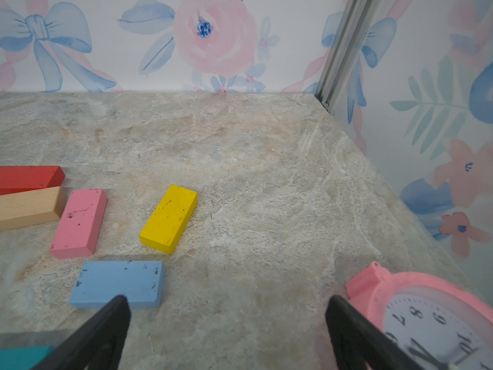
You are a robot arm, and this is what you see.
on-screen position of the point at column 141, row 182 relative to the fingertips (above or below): Above.
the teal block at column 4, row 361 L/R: Left.
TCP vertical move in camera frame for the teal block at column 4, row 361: Down.
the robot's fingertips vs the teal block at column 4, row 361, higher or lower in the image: Higher.
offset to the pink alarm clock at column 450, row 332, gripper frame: 15 cm right, 6 cm down, 2 cm forward.
